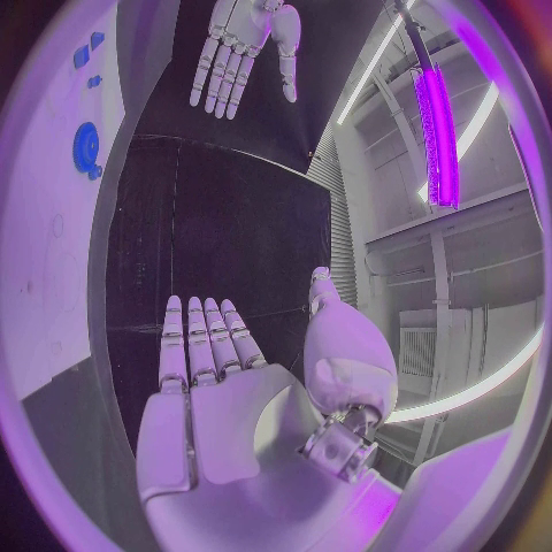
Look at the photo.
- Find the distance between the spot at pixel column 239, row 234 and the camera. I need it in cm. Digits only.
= 82.4
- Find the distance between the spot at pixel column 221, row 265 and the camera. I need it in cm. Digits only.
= 78.7
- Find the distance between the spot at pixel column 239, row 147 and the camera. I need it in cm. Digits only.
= 78.6
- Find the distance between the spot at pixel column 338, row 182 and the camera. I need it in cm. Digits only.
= 139.5
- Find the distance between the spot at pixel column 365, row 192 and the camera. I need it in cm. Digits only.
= 171.2
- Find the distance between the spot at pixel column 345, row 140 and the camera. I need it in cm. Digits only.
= 160.7
